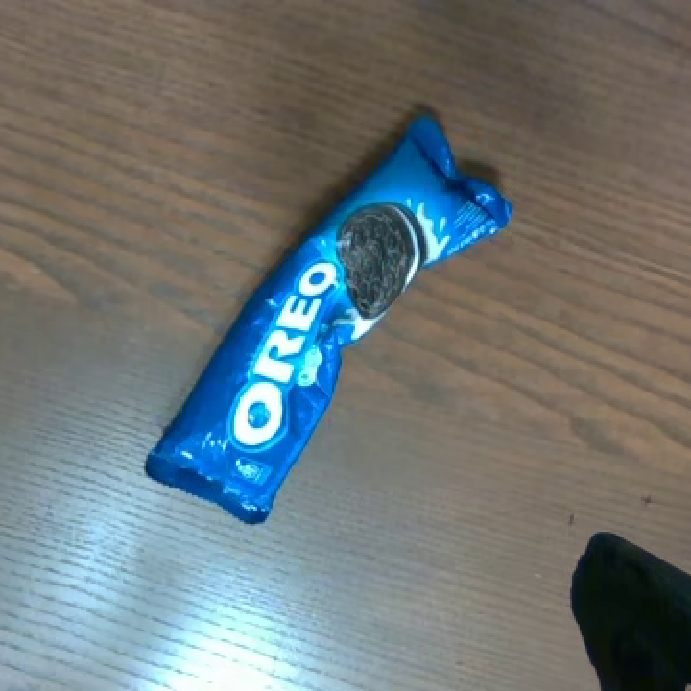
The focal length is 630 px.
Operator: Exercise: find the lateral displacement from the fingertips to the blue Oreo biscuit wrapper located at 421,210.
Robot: 6.1 centimeters right
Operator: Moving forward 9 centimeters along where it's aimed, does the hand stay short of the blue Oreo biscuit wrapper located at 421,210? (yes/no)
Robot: yes
